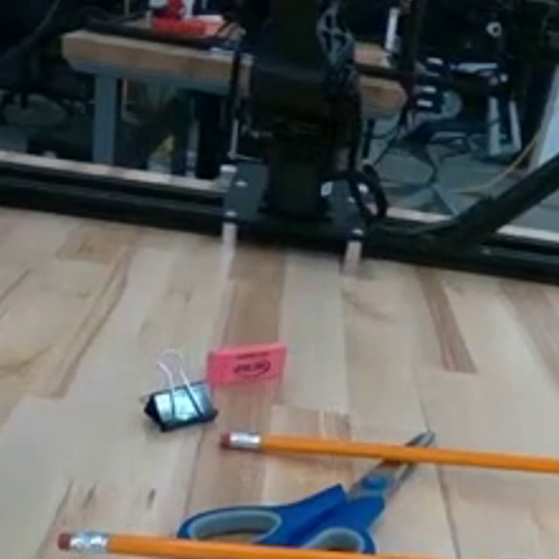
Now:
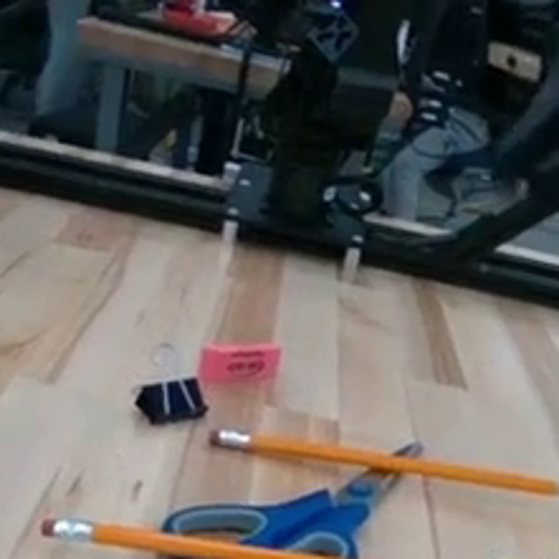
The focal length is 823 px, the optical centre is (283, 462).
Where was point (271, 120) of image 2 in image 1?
[263, 118]
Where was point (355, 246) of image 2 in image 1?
[356, 239]
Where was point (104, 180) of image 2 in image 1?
[101, 192]
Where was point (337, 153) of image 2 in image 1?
[330, 145]
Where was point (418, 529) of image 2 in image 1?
[435, 518]
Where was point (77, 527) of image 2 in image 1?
[92, 539]
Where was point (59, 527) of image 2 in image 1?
[75, 540]
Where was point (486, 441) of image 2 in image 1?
[499, 425]
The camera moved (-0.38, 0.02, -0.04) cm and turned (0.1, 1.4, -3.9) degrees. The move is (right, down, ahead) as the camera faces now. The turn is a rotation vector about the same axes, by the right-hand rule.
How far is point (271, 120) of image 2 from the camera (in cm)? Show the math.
Match in image 1: (263, 118)
Lens distortion: small
Corrected for the turn = (263, 118) rotated by (-0.1, -1.4, 3.9) degrees = (266, 118)
Disparity in x = 266 - 271 = -5 px, too small to triangulate
Depth by eye ≈ 67.9 cm
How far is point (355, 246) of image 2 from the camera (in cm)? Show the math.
Match in image 1: (356, 239)
Lens distortion: small
Corrected for the turn = (356, 239) rotated by (-0.1, -1.4, 3.9) degrees = (351, 246)
Disparity in x = 351 - 355 = -4 px, too small to triangulate
Depth by eye ≈ 71.1 cm
